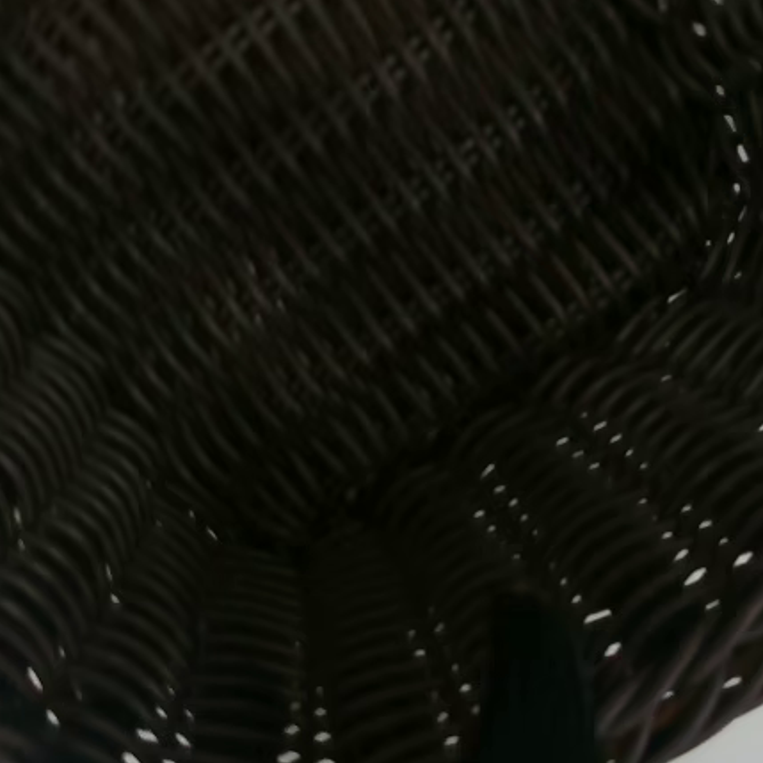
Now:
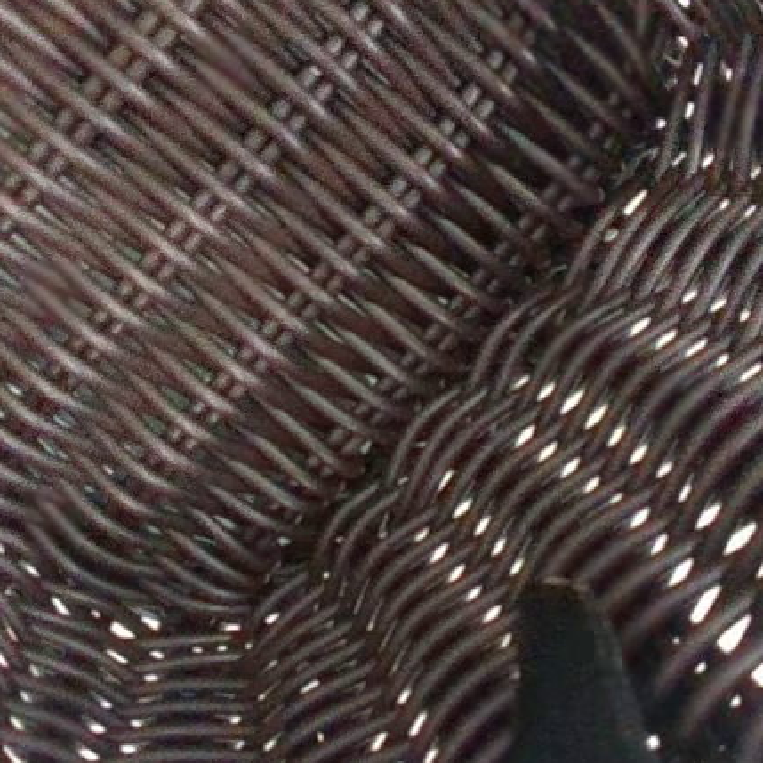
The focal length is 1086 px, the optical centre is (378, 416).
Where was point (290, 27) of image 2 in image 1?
[434, 125]
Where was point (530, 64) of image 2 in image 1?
[608, 194]
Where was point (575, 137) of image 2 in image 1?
[630, 256]
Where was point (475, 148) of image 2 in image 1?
[552, 247]
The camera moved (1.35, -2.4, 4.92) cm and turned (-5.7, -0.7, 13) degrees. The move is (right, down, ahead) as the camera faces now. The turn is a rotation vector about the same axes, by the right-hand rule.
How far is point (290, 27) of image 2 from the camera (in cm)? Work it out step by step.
Match in image 1: (434, 125)
Lens distortion: small
Corrected for the turn = (434, 125) rotated by (5.7, 0.7, -13) degrees = (368, -1)
Disparity in x = 368 - 290 = 78 px
Pixels from centre = 368 - 378 = -10 px
Depth = (focal length * move right - pixels from centre * move ahead) / disparity = (1086 * 1.35 - (-10) * 4.92) / 78 = (1466.1 - (-49.2)) / 78 = 1515.3 / 78 = 19.4 cm
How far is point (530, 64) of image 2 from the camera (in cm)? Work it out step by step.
Match in image 1: (608, 194)
Lens distortion: small
Corrected for the turn = (608, 194) rotated by (5.7, 0.7, -13) degrees = (558, 29)
Disparity in y = 29 - 64 = -35 px
Pixels from centre = 29 - 416 = -387 px
Depth = (focal length * move down - pixels from centre * move ahead) / disparity = (1086 * (-2.4) - (-387) * 4.92) / (-35) = (-2606.4 - (-1904.04)) / (-35) = -702.36 / (-35) = 20.1 cm
